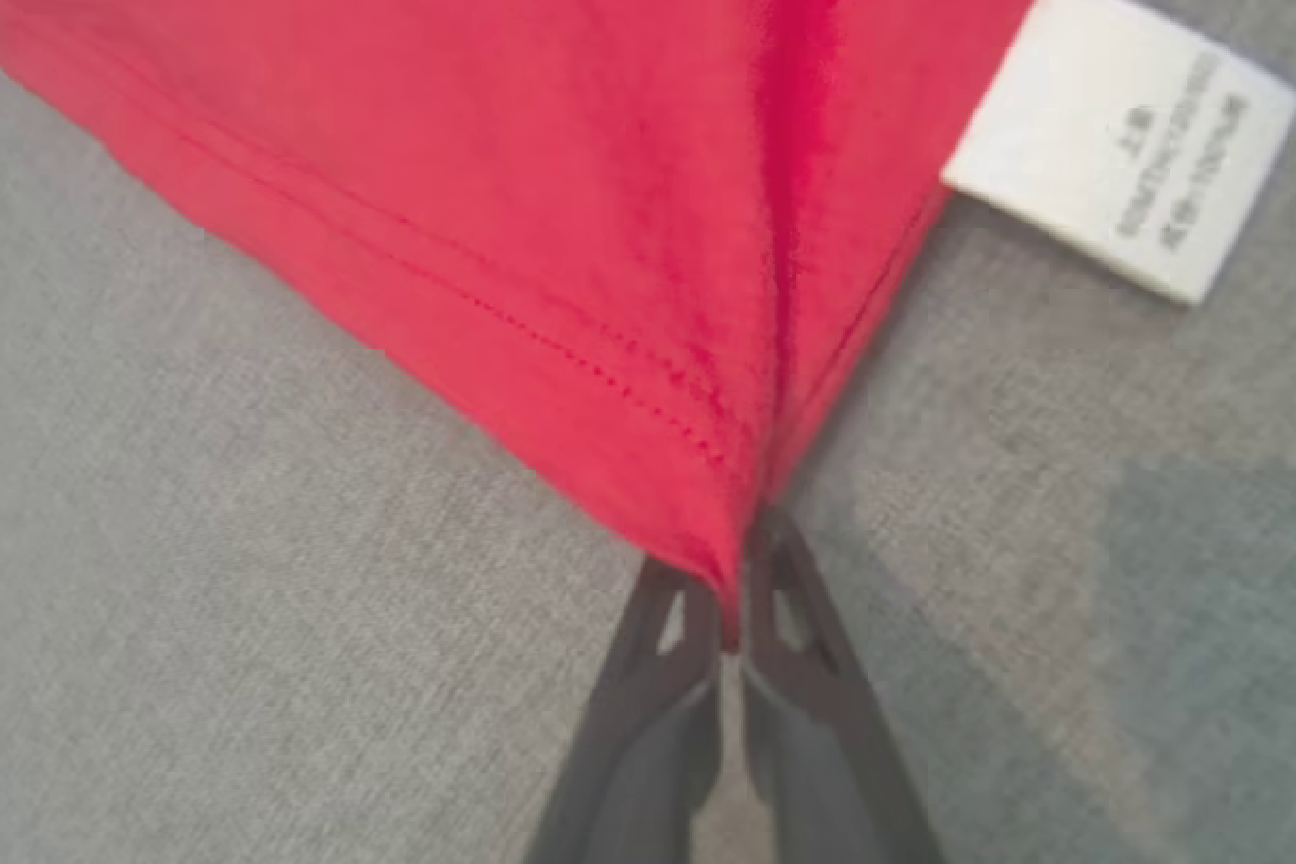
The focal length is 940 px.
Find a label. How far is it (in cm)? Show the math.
Location: (1119, 138)
Edge pixels: (1000, 71), (1254, 204)
Size in the image = √((1254 - 1000)² + (204 - 71)²) = 287 px
Actual size ≈ 3.0 cm
Depth = focal length · actual size / size in the image = 940 · 3.0 / 287 = 9.8 cm
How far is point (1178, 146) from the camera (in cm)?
9.7
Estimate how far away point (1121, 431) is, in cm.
10.9
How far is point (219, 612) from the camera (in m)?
0.156
